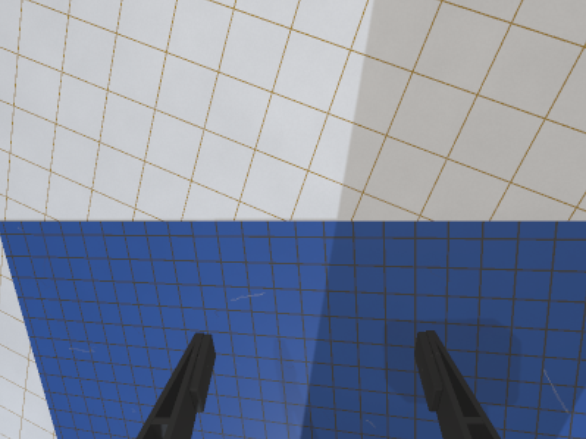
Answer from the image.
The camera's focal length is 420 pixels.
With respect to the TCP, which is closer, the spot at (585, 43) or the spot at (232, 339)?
the spot at (232, 339)

